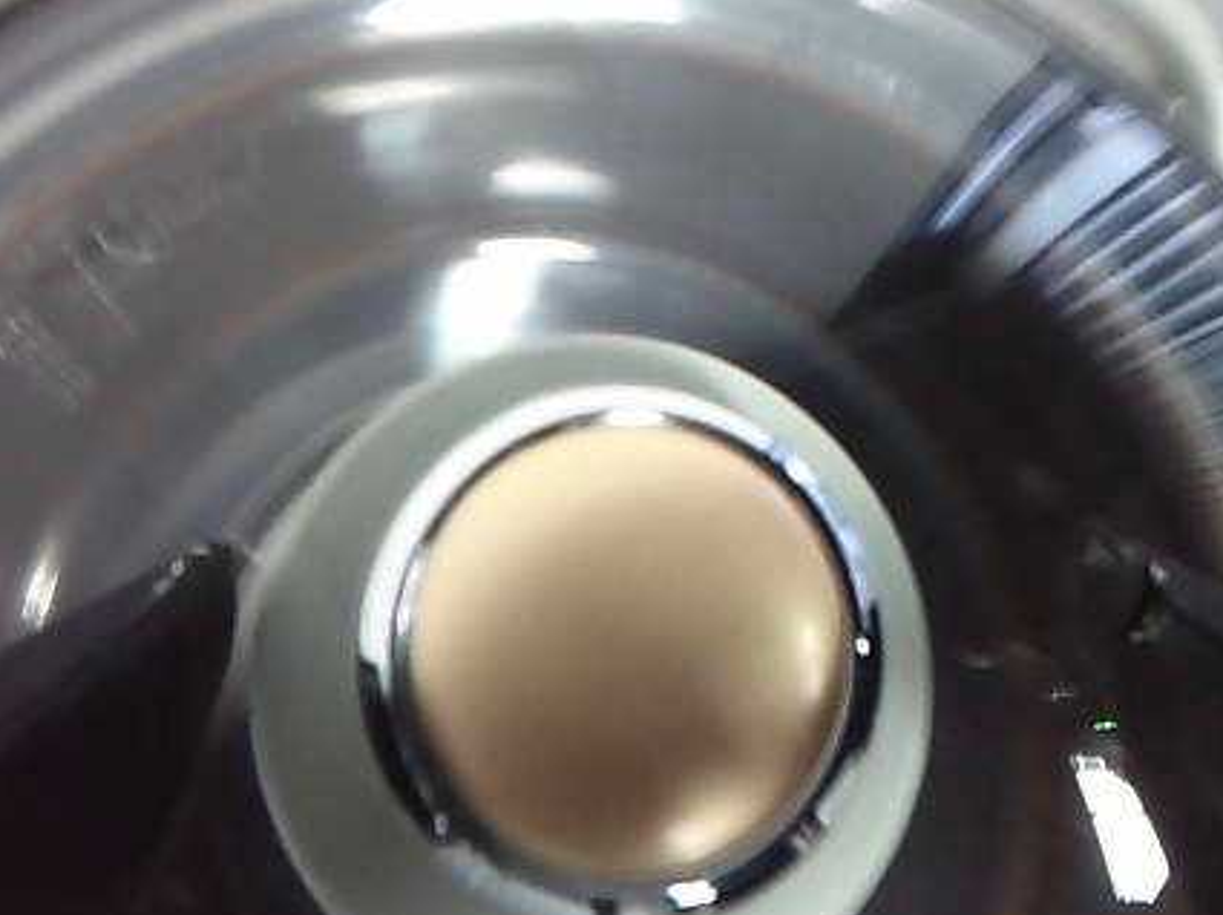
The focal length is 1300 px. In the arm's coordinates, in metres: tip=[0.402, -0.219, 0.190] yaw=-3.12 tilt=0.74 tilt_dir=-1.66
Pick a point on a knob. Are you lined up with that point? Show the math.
Knob: at (623, 628)
Spot straight below the gripper: (656, 579)
Gap right in the image ≈ -0.005 m
Gap up in the image ≈ -0.008 m
Image right, in the arm's axes = (cos(yaw), sin(yaw)) = (cos(-3.12), sin(-3.12)) = (-1.000, -0.022)
Image up, in the arm's axes = (-sin(yaw), cos(yaw)) = (0.022, -1.000)
Move = gap right × image right + gap up × image up = -0.005 × (-1.000, -0.022) + (-0.008) × (0.022, -1.000) = (0.005, 0.008) m
Target = tip + move = (0.402, -0.219) + (0.005, 0.008) = (0.407, -0.211) m
Distance to move = √(0.005² + 0.008²) = 0.009 m
Lined up (within 0.02 m)? 0.009 < 0.02, so yes
